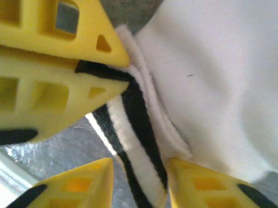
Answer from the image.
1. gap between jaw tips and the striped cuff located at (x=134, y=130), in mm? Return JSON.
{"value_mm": 31}
